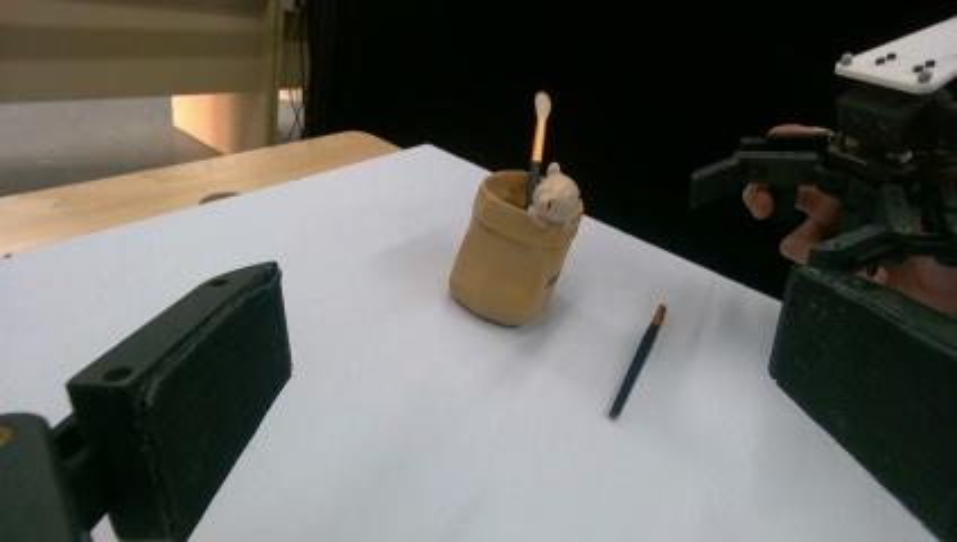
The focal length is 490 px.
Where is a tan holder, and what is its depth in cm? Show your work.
Pixel: (508, 258)
Edges: (467, 230), (560, 266)
Size in pixels = √((560 − 467)² + (266 − 230)²) = 100 px
Physical size ≈ 6.2 cm
Distance from the camera = focal length × physical size / size in pixels = 490 × 6.2 / 100 = 30.4 cm
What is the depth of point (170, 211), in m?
0.37
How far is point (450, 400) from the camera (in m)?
0.26
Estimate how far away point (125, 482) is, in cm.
5.8
